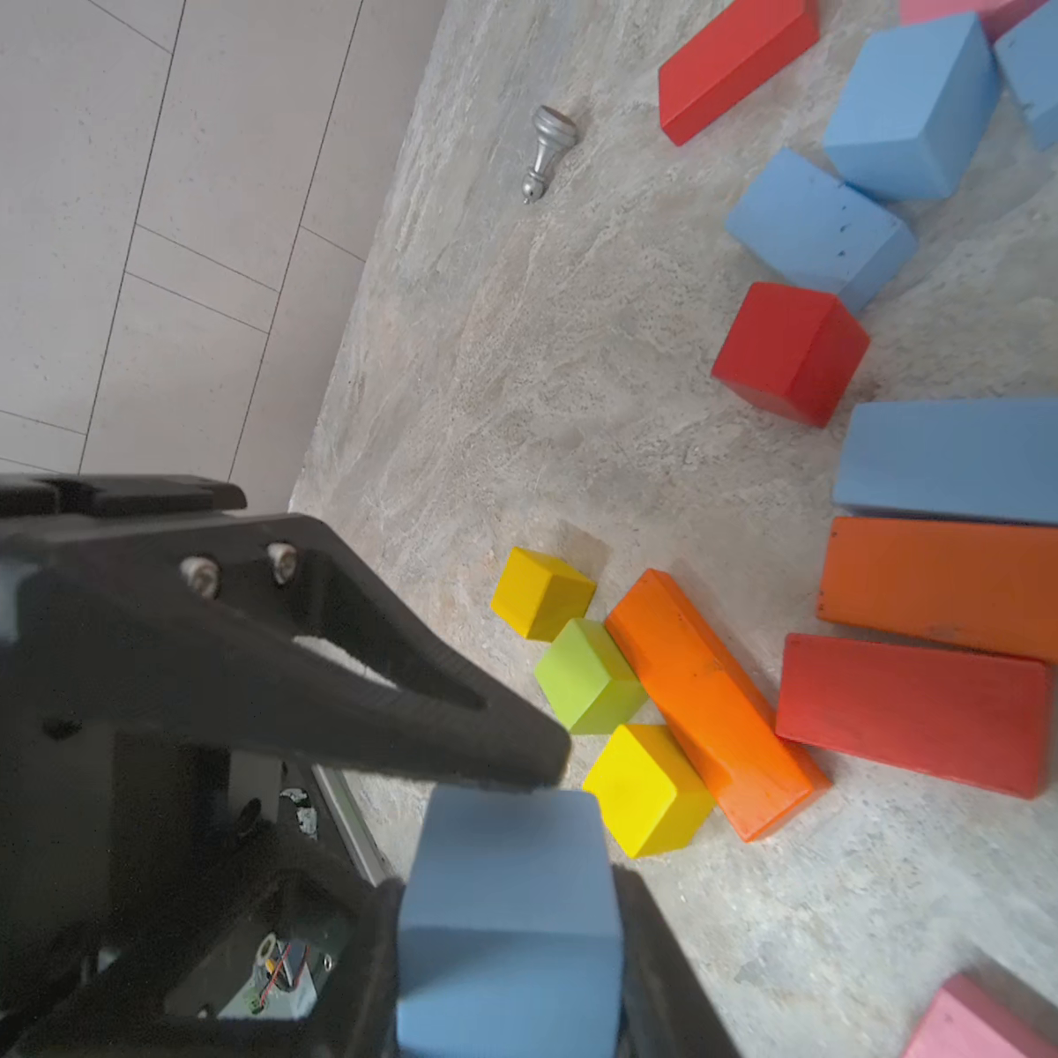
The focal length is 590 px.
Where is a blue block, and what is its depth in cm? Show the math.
Position in the image: (508, 972)
Edge pixels: (399, 922), (620, 922)
Apparent size = 620 − 399 = 221 px
Actual size ≈ 2.8 cm
Depth = focal length × actual size / apparent size = 590 × 2.8 / 221 = 7.5 cm
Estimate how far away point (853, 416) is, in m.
0.179
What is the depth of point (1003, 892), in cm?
14.8
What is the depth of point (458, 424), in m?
0.383
